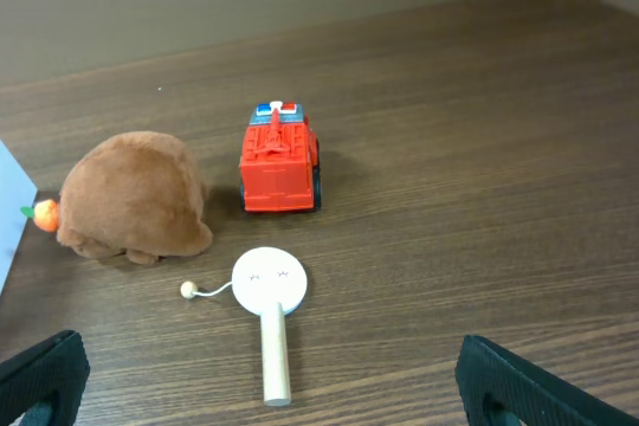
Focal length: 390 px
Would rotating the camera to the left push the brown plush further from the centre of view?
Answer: no
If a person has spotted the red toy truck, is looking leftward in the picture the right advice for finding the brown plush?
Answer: yes
